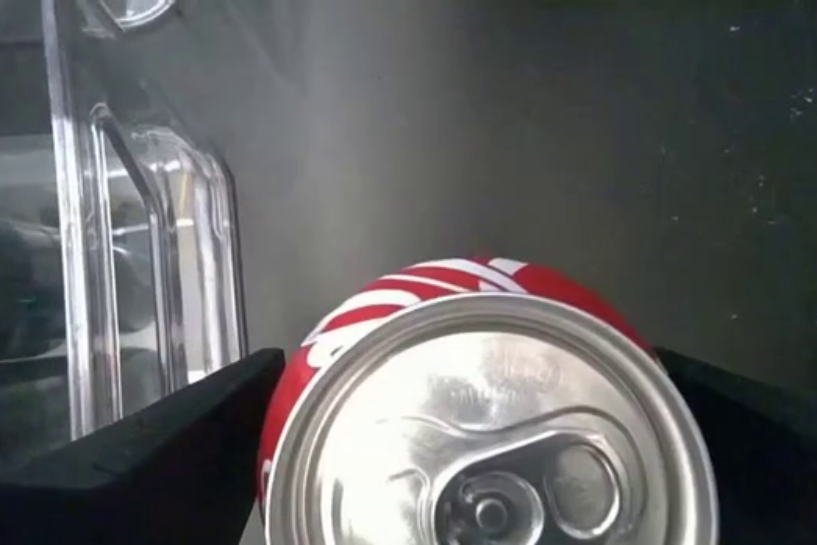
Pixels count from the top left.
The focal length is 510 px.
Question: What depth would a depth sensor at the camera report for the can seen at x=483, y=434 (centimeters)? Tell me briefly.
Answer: Approximately 6.6cm.

